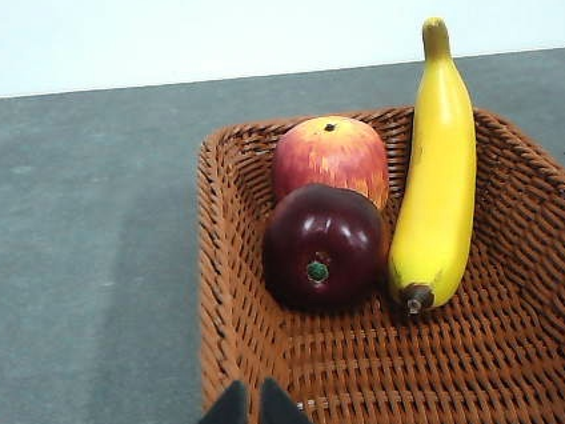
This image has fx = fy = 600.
1. Is the spot at pixel 352,34 less than 35 cm away from where the picture was taken?
1) No
2) Yes
1
2. quick check: the spot at pixel 225,319 or the spot at pixel 476,68 closer to cam?
1) the spot at pixel 476,68
2) the spot at pixel 225,319
2
3. farther from camera: the spot at pixel 220,39 or the spot at pixel 209,404?
1) the spot at pixel 209,404
2) the spot at pixel 220,39
2
4. i need the depth for the spot at pixel 196,135
1) 86 cm
2) 56 cm
2
5. Give the depth of the spot at pixel 209,215 relative to the camera.
1) 7 cm
2) 62 cm
3) 15 cm
4) 30 cm
4
6. So how far is the spot at pixel 220,39 from the spot at pixel 476,68?
1) 29 cm
2) 47 cm
1
